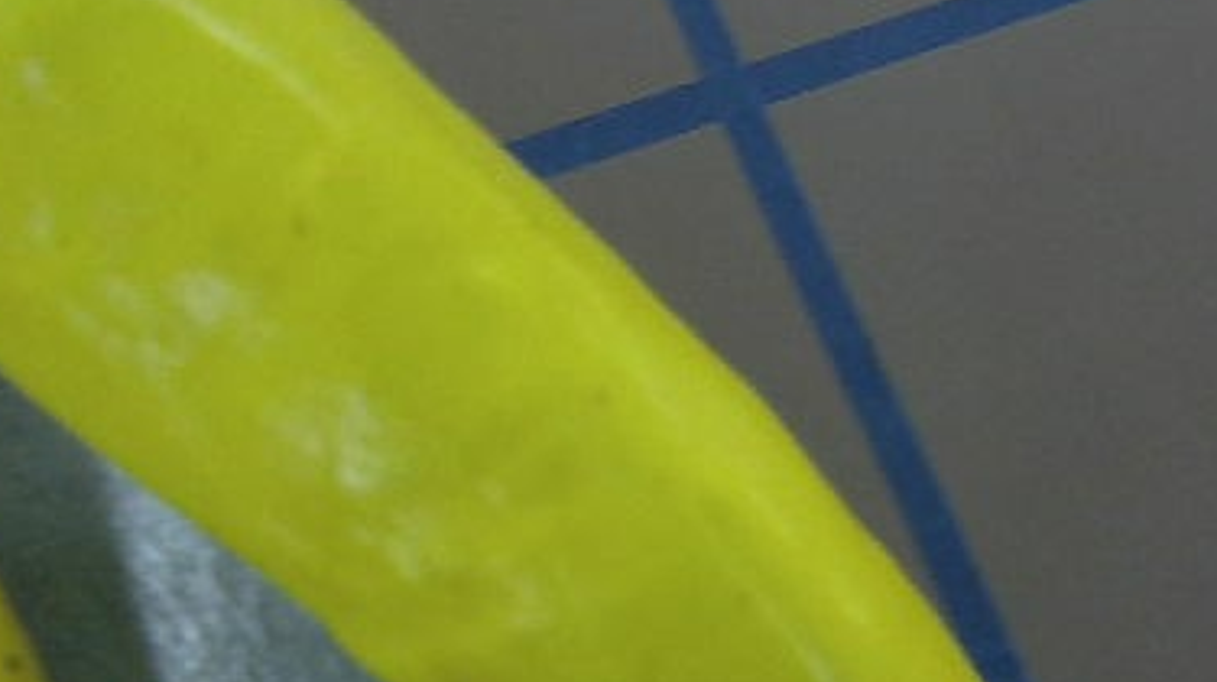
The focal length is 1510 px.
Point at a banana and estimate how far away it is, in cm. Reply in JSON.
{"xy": [95, 115], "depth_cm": 12.1}
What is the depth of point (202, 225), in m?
0.122
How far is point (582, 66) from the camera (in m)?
0.317
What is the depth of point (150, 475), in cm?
13.5
